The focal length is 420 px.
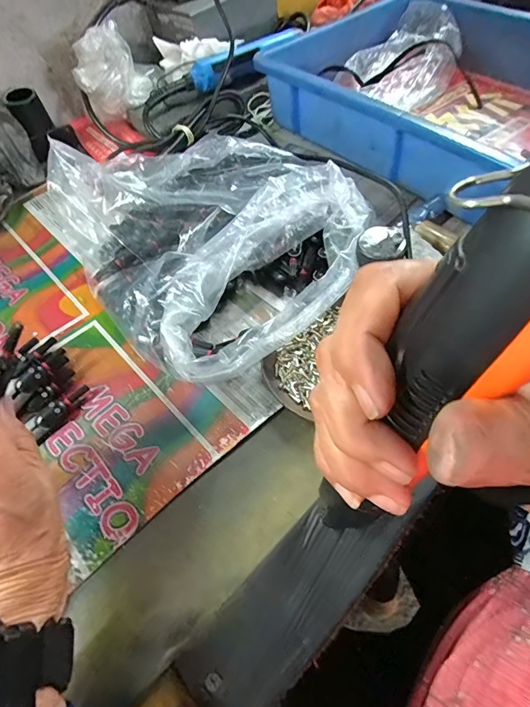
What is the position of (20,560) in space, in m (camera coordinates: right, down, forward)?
(-0.109, 0.092, 0.188)

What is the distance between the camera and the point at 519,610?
289mm

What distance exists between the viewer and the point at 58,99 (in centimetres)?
55.4

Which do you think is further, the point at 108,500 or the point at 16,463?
the point at 108,500

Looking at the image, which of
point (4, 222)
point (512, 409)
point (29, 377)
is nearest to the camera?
point (512, 409)

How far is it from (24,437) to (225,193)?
11.18 inches

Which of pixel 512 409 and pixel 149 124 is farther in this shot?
pixel 149 124

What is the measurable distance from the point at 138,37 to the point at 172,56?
0.257 ft

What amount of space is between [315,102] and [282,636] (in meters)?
0.482

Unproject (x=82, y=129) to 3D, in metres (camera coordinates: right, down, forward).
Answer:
(-0.243, -0.299, 0.564)

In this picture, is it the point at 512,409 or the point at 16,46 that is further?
the point at 16,46

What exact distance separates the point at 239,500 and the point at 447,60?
1.948 feet

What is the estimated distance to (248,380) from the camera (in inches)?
12.77

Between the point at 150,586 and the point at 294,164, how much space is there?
0.391m

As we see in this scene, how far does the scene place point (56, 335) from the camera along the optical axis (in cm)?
37.2

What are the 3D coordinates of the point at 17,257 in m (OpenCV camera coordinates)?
(-0.258, -0.100, 0.440)

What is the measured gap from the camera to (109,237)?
380mm

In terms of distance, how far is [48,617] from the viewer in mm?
189

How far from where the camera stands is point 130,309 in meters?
0.356

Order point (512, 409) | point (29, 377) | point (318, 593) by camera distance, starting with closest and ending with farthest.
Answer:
point (512, 409)
point (318, 593)
point (29, 377)

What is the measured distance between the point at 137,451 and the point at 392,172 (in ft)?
1.227

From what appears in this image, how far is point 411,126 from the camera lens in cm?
38.1

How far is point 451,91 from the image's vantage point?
0.557m
